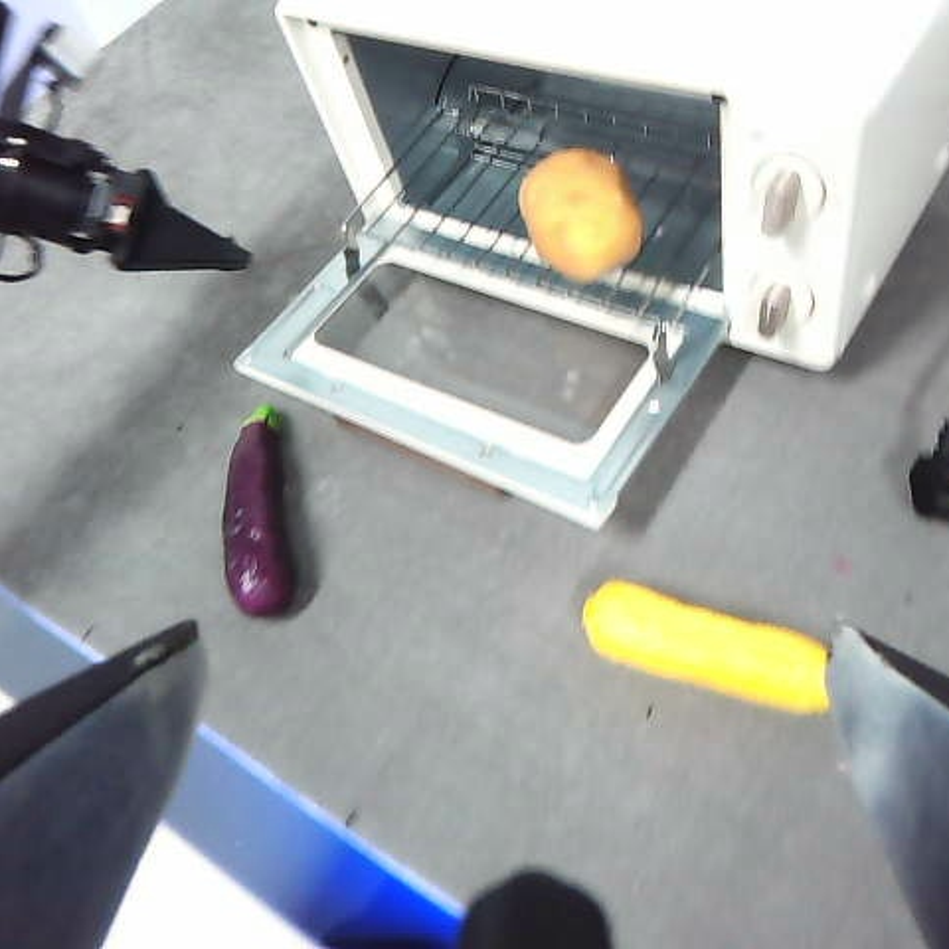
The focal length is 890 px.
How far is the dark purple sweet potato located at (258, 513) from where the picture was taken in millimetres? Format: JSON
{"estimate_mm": 537}
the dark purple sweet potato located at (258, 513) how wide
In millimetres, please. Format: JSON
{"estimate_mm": 38}
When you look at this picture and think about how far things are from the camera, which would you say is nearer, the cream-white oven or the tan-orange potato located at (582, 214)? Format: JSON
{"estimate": "cream-white oven"}
